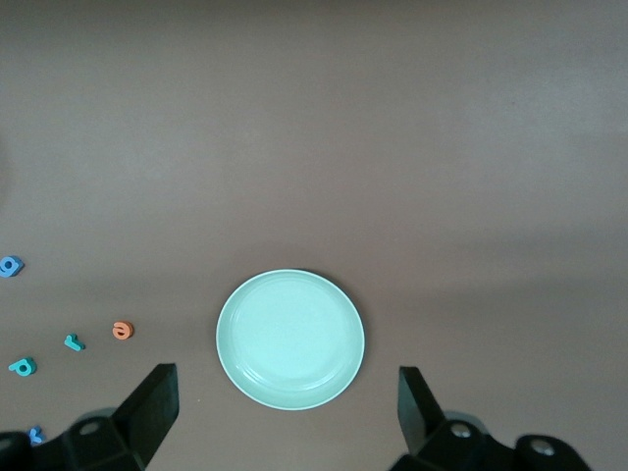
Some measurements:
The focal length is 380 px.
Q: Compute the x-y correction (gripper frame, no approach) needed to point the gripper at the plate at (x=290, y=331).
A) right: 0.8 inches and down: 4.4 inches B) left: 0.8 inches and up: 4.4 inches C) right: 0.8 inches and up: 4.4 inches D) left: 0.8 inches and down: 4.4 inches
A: D
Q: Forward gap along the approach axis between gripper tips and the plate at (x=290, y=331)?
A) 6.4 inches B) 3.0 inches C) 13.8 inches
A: C
